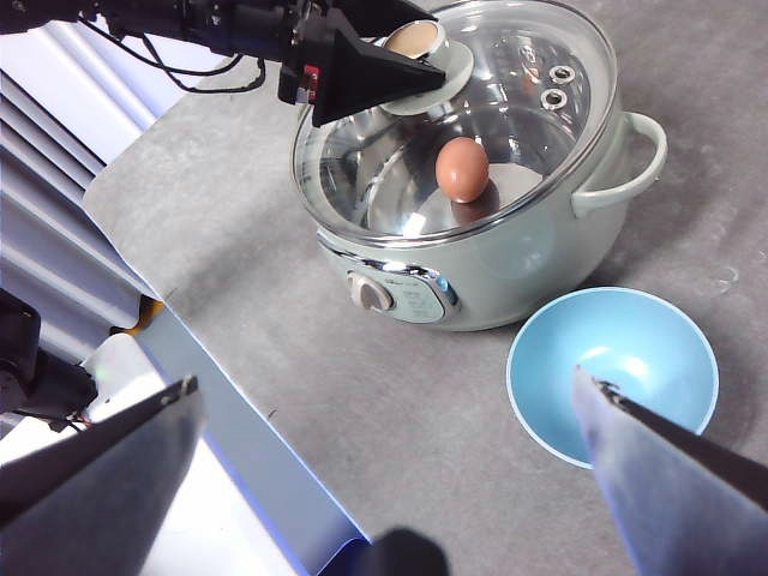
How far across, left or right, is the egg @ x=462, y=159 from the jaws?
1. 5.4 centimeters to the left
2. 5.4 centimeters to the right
2.

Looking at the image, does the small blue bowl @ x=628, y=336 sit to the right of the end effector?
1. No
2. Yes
2.

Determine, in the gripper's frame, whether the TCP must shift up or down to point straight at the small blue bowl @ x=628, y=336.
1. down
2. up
1.

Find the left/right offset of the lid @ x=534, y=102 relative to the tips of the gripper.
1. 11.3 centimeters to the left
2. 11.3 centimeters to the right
2.

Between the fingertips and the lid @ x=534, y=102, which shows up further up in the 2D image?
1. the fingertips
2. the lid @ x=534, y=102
2.

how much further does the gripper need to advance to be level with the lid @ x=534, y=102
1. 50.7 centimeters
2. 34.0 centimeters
2.

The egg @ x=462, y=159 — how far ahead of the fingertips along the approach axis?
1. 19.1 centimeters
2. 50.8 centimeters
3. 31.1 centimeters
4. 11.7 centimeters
3.

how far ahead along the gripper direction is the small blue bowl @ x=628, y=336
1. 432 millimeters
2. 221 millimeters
2.

